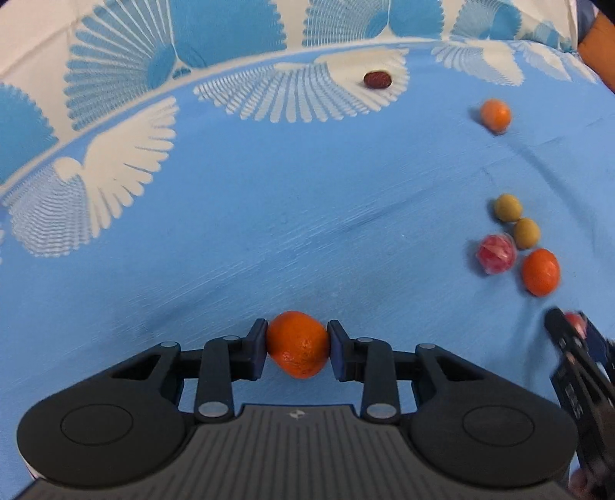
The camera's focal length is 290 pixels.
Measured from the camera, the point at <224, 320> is 183 mm away.
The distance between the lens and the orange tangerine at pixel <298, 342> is 127 mm.
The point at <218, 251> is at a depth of 204 mm.
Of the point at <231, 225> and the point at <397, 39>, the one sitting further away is the point at <397, 39>.
